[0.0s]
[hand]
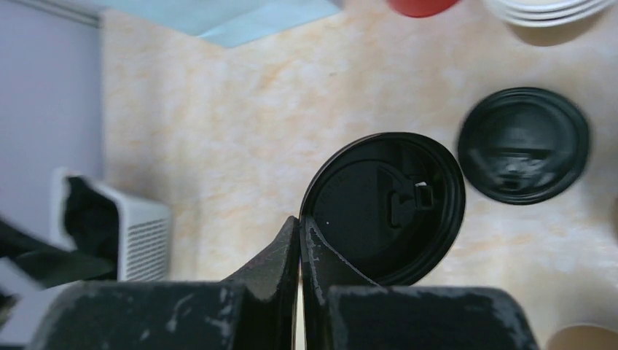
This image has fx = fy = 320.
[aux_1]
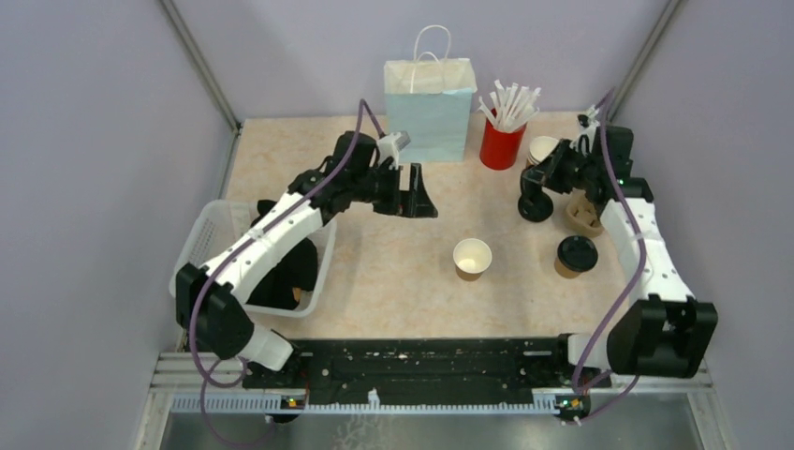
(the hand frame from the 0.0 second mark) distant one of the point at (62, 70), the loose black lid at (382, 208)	the point at (62, 70)
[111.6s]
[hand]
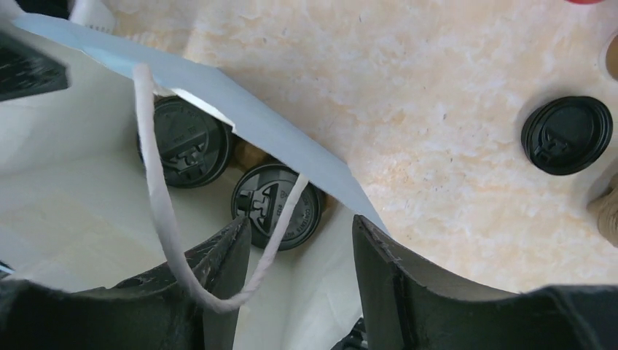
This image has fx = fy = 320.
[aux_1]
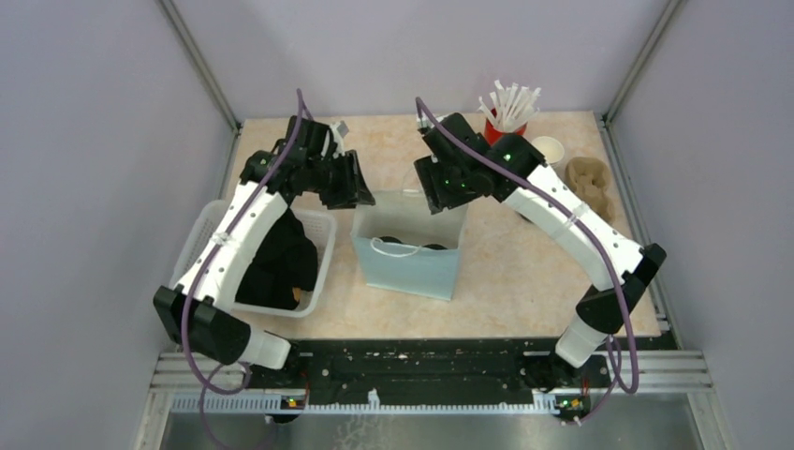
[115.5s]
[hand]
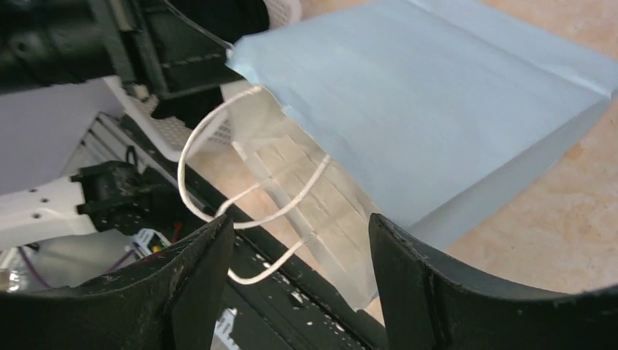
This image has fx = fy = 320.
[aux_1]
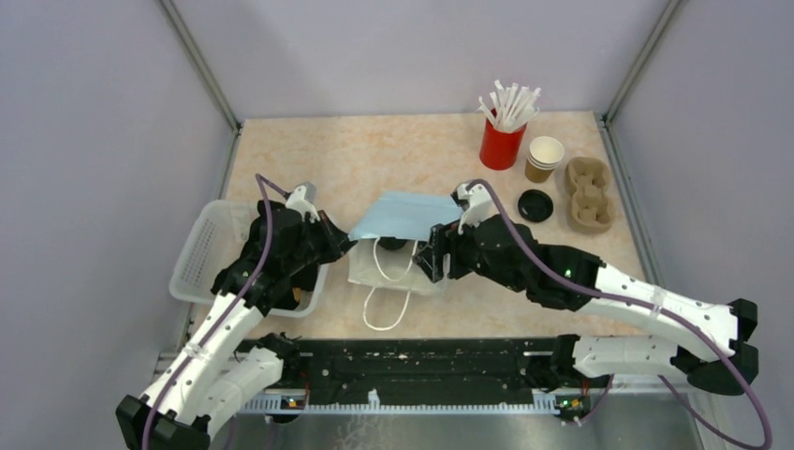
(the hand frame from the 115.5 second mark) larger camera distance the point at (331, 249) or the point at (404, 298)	the point at (331, 249)
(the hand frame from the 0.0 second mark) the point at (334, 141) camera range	0.387 m
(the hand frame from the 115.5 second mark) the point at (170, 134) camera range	0.451 m
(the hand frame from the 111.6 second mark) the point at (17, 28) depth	0.137 m
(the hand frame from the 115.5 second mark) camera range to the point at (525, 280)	0.327 m
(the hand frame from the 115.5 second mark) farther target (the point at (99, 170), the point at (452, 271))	the point at (99, 170)
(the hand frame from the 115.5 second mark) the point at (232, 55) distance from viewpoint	0.249 m
